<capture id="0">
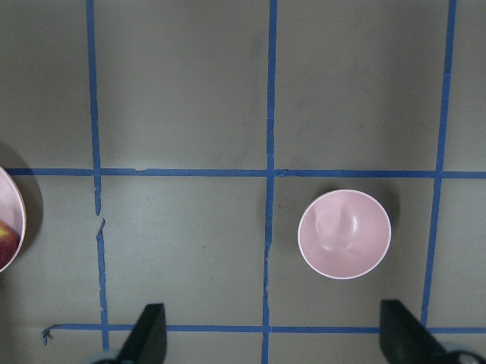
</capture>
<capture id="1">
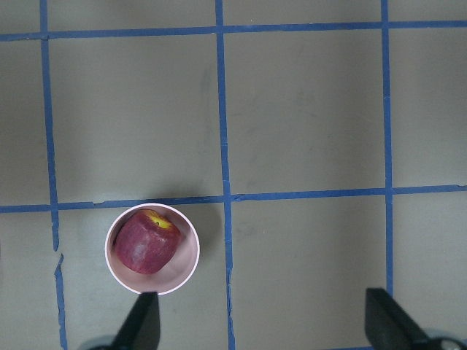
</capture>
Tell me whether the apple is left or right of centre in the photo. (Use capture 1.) Left.
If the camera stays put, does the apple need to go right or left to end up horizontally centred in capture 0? Right.
